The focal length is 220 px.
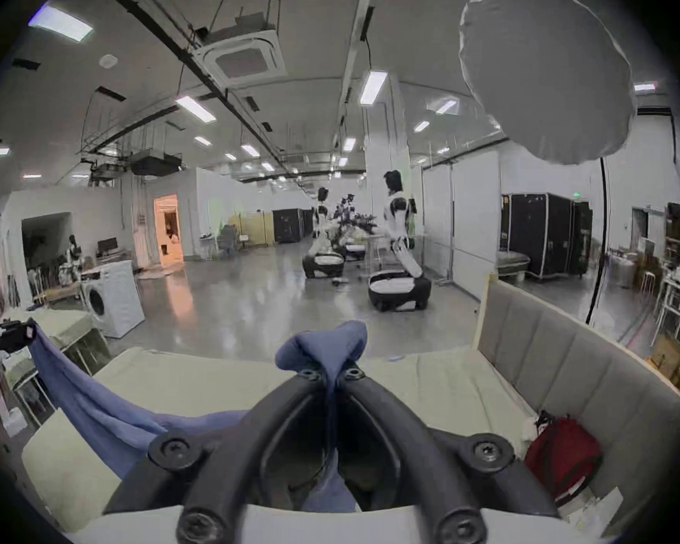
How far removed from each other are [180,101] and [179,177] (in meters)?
3.945

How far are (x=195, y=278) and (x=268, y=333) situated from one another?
3.339 meters

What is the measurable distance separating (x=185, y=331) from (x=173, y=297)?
1.509 meters

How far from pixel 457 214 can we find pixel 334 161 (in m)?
6.391

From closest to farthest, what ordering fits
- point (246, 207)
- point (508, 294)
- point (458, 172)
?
point (508, 294) < point (458, 172) < point (246, 207)

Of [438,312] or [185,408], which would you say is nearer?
[185,408]

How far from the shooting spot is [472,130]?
6.421m

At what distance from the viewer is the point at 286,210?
7507 mm

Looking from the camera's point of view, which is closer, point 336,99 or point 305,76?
point 305,76

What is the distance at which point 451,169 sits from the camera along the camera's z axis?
8.778 ft

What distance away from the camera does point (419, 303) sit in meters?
2.328

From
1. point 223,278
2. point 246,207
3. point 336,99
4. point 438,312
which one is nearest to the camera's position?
point 438,312

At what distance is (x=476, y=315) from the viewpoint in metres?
2.092

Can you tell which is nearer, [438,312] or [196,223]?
[438,312]

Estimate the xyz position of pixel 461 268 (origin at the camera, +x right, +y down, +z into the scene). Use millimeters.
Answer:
(1674, -43, 2744)

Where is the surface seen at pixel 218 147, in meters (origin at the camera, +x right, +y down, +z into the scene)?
(-4.353, -4.456, 6.279)

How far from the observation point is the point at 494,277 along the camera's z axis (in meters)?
0.831

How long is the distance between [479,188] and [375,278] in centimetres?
168.7

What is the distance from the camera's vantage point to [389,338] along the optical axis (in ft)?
6.211

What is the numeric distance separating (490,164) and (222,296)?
408.6 centimetres

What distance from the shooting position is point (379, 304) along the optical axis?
240.2 cm

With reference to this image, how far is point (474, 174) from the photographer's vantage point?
7.163 feet

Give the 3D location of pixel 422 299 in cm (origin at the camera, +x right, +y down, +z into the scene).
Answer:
(91.3, 30.5, 231.4)
